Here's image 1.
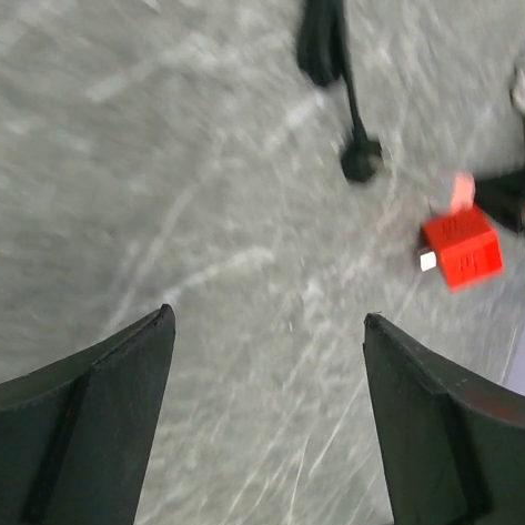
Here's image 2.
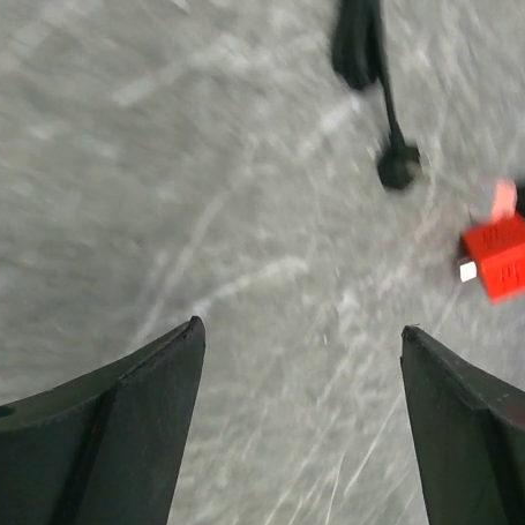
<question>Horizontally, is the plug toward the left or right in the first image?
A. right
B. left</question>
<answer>A. right</answer>
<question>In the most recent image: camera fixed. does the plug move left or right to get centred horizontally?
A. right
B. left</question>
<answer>B. left</answer>
